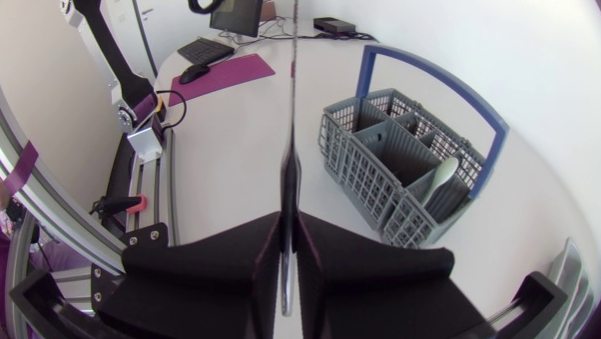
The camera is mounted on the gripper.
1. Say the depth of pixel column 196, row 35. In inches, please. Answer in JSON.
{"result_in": 79.7}
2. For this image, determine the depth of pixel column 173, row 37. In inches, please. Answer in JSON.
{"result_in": 76.5}
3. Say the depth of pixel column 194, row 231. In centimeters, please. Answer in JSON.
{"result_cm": 31.7}
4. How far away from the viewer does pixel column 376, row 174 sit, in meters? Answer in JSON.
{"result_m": 0.251}
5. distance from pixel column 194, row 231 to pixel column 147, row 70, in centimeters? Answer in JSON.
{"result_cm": 276.2}
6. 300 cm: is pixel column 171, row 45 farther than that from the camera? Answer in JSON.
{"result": false}
